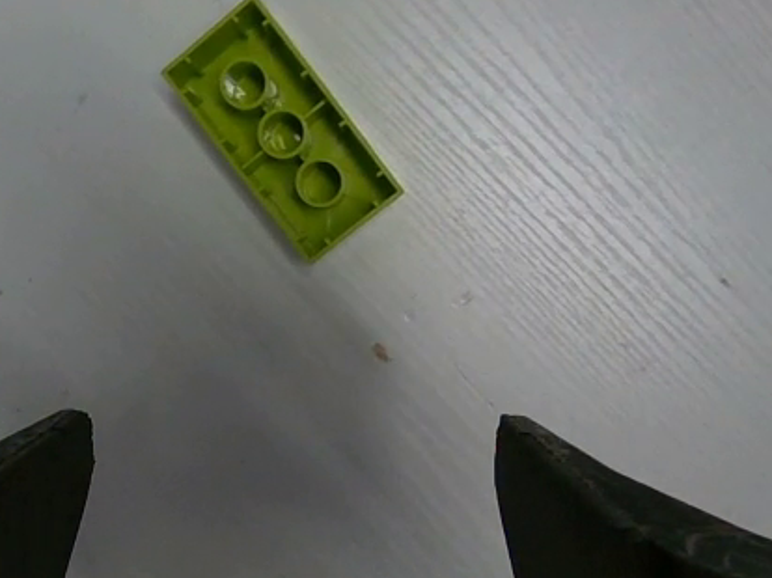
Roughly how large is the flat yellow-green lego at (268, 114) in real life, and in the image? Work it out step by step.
Physical size ≈ 6.4 cm
Opposite edges: (207, 33), (354, 228)
Apparent size = √((354 − 207)² + (228 − 33)²) = 244 px
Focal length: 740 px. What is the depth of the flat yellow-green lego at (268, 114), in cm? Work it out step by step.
Depth = focal length × physical size / apparent size = 740 × 6.4 / 244 = 19.4 cm
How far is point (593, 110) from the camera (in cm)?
20.5
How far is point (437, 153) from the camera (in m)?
0.21
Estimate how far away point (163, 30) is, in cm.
20.8
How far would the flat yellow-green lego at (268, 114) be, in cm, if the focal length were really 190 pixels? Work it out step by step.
Depth = focal length × physical size / apparent size = 190 × 6.4 / 244 = 5.0 cm
